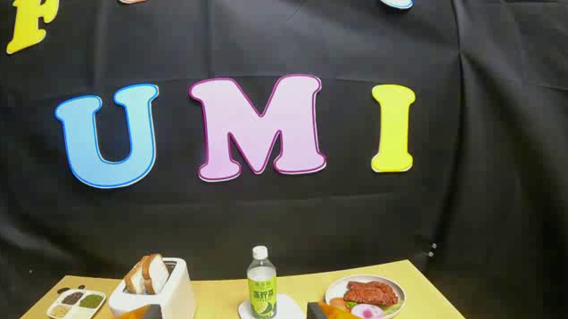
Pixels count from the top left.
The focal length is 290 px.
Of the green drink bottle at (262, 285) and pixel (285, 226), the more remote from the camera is pixel (285, 226).
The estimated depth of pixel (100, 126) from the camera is 28.4 in.
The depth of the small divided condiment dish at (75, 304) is 22.6 in.
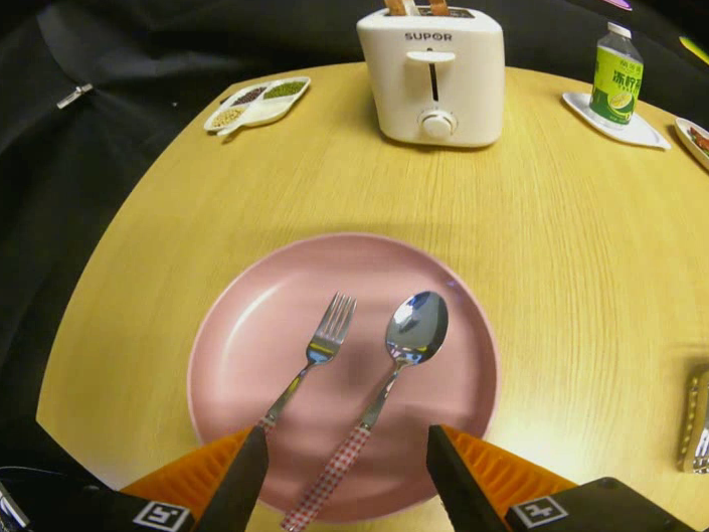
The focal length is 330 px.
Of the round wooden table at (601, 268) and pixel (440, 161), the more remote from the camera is pixel (440, 161).
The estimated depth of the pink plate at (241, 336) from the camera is 9.1 in.
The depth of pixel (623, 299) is 7.6 in.
